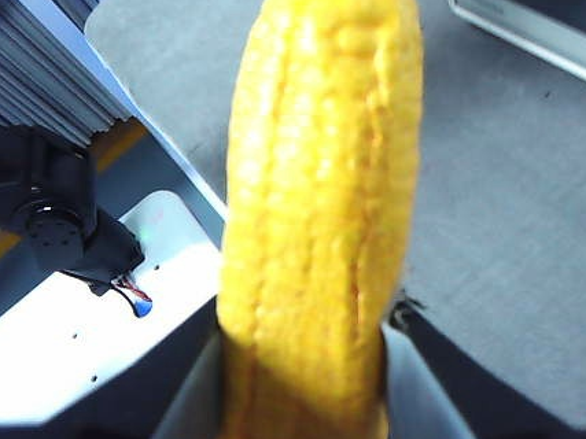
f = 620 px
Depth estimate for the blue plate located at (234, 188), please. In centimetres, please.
Not in the image.
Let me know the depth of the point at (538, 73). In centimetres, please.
50.6
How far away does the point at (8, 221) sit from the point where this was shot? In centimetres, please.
43.9
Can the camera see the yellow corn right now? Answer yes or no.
Yes.
